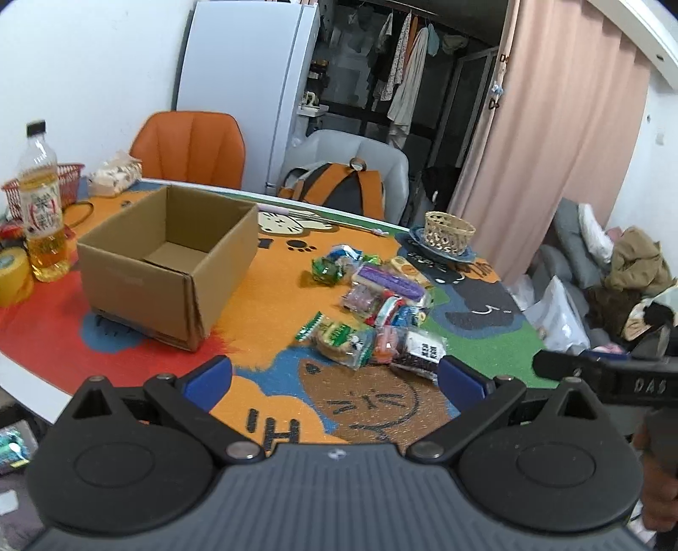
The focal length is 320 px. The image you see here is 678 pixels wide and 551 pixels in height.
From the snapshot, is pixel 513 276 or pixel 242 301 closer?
pixel 242 301

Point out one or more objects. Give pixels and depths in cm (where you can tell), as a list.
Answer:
- tea bottle [43, 208]
- cat-print table mat [263, 297]: 41.9 cm

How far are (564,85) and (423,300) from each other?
2.051 metres

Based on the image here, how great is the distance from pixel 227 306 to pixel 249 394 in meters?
0.137

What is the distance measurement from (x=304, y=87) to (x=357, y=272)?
4.460ft

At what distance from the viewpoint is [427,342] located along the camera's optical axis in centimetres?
37.1

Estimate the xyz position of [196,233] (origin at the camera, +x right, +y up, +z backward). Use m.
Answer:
(-0.214, 0.076, -0.446)

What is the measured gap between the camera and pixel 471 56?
2321mm

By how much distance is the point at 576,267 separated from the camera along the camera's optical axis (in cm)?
170.0

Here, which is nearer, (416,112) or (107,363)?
(107,363)

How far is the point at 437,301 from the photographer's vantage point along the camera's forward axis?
20.28 inches

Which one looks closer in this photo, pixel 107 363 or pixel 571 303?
pixel 107 363

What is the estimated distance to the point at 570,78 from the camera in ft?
4.230

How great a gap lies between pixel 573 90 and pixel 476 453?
2381 millimetres

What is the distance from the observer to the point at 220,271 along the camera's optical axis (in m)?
0.316

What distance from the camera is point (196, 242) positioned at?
0.453m

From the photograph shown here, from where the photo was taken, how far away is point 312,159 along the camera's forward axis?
1100 mm

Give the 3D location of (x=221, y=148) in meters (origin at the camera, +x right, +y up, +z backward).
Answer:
(-0.457, 0.533, -1.121)
